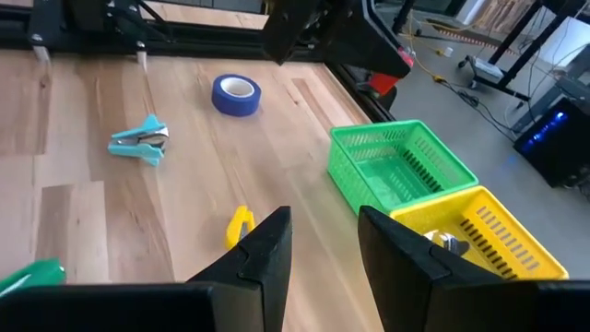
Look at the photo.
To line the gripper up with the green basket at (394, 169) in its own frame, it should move 115 mm to the right and 90 mm down.
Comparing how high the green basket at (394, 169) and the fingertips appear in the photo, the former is higher.
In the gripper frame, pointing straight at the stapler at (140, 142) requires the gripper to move down.
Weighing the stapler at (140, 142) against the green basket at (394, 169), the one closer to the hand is the stapler.
